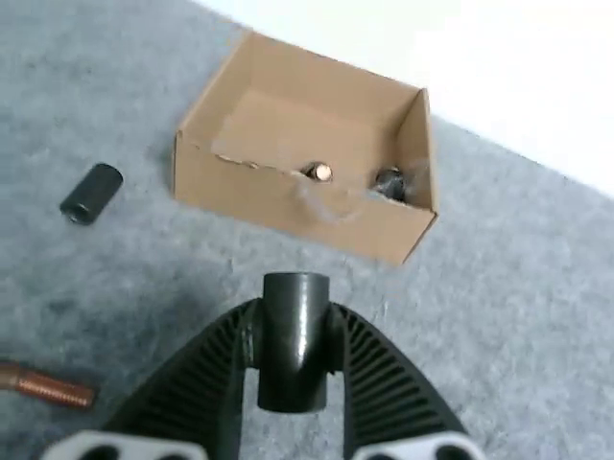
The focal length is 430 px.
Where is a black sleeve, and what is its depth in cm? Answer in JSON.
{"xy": [293, 355], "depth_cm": 11.6}
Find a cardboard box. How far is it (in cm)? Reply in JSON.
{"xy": [289, 206], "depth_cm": 25.0}
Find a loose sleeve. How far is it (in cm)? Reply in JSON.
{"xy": [90, 195], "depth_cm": 23.0}
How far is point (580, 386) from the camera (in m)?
0.252
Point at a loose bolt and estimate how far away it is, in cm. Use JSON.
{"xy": [42, 386], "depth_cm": 17.2}
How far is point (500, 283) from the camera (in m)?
0.293
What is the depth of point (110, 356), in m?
0.191
